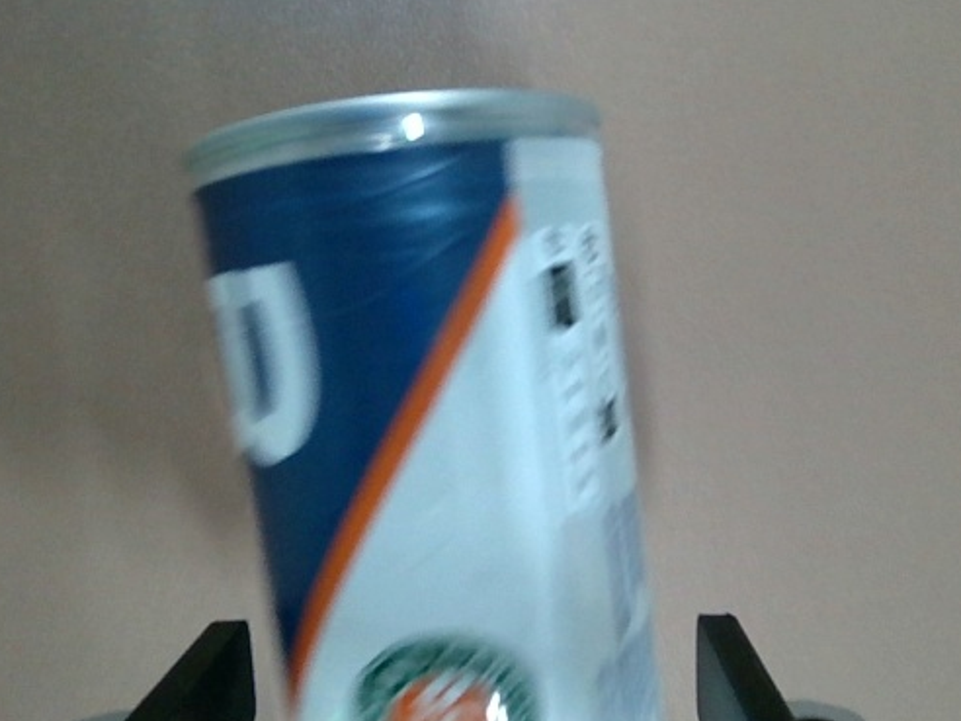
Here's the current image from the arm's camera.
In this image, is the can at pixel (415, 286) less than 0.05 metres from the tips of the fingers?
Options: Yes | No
No
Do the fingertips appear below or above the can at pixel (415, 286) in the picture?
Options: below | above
below
